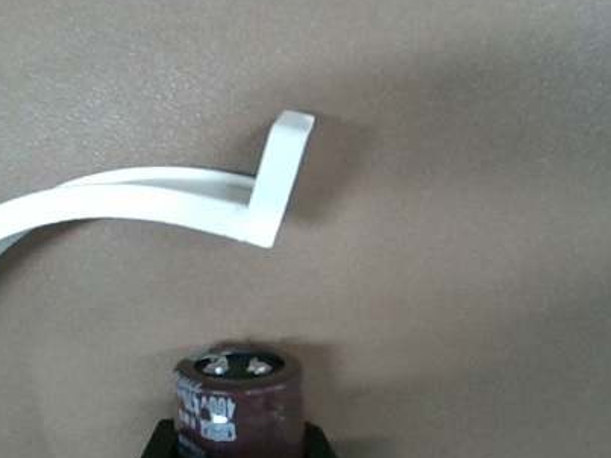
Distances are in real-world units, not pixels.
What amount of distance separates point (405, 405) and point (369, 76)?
83 millimetres

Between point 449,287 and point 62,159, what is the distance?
0.102 m

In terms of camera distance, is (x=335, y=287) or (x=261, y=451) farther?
(x=335, y=287)

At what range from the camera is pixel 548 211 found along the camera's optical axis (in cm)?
14.0

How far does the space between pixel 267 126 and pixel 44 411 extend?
10.1 centimetres

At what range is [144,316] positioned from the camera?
0.152 meters

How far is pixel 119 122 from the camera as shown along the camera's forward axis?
0.472 ft

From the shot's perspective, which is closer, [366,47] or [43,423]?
[366,47]

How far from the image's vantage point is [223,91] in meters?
0.141

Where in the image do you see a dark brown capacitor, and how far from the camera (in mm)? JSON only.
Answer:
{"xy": [238, 405], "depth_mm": 124}

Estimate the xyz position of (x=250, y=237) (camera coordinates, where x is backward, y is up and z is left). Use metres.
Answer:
(-0.121, -0.002, 0.011)

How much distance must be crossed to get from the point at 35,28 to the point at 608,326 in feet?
0.515

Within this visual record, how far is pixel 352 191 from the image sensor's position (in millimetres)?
143

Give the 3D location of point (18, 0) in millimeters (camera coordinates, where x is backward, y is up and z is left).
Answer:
(-141, 55, 69)

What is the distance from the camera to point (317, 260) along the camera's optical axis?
146 mm

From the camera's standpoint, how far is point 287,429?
13.0 cm

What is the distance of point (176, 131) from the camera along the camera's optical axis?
0.143 m
